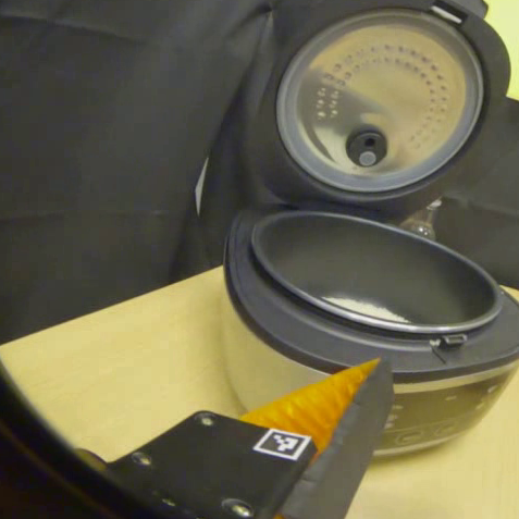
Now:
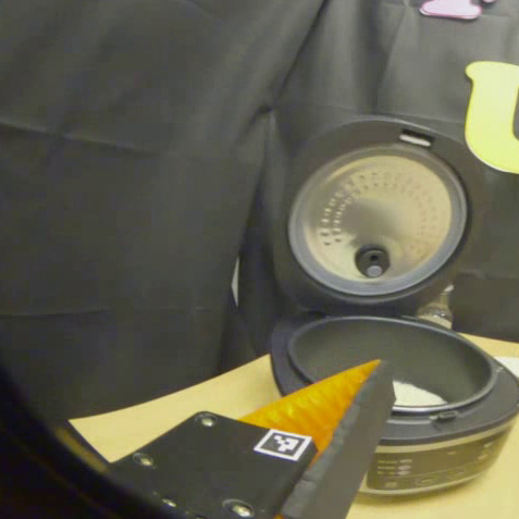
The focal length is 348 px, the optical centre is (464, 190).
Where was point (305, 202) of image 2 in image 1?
[302, 67]
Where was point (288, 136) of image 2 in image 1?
[283, 37]
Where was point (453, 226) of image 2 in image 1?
[462, 124]
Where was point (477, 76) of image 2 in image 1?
[493, 2]
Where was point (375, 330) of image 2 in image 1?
[358, 236]
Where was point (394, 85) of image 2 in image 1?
hidden
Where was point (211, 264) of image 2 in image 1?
[179, 167]
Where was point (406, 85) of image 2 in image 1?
hidden
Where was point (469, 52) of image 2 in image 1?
out of view
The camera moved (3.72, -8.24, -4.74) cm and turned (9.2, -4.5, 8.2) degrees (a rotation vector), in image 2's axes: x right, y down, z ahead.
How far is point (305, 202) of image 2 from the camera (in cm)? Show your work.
In image 1: (302, 67)
Lens distortion: too large to triangulate
Estimated depth: about 36.4 cm
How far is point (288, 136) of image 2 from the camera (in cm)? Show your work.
In image 1: (283, 37)
Lens distortion: too large to triangulate
Estimated depth: about 91.6 cm
